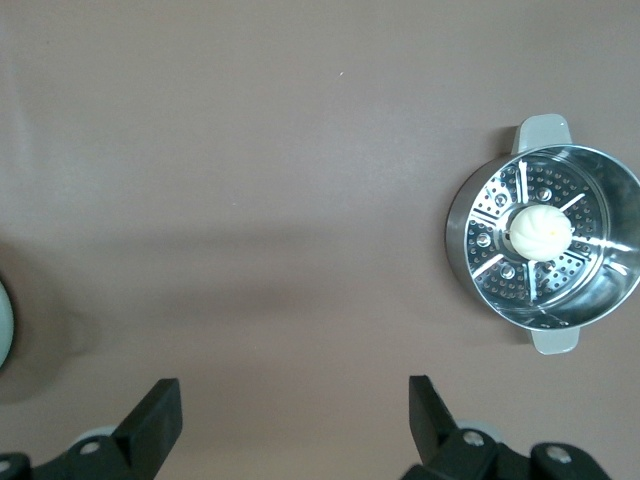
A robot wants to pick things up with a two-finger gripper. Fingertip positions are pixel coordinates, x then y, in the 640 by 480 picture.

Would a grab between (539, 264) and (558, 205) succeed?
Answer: Yes

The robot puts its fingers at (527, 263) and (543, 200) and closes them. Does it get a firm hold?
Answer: Yes

